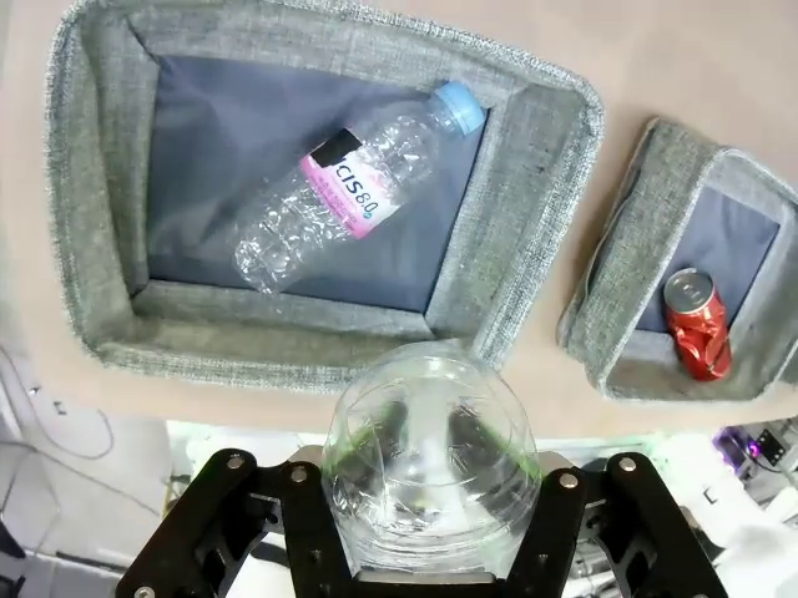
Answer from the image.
> the bottle at (355,180) or the crushed red can nearer to camera
Answer in a sentence.
The nearer to the camera, of the bottle at (355,180) and the crushed red can, is the bottle.
> How much jaw opening does the bottle at (355,180) require in millimetres? Answer in a sentence.
The real width of the bottle at (355,180) is roughly 62 millimeters.
